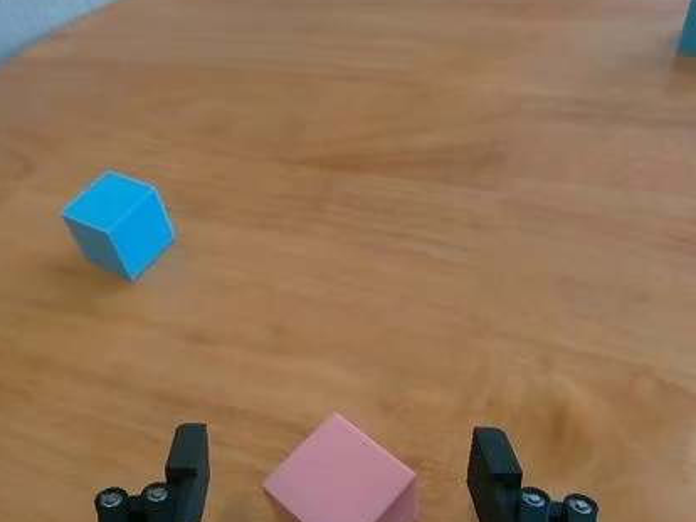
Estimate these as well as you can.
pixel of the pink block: (340, 487)
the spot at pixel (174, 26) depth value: 44.6 cm
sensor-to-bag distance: bag not found
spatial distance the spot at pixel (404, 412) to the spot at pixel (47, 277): 17.3 cm
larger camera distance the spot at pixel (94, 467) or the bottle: not in frame
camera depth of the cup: not in the image
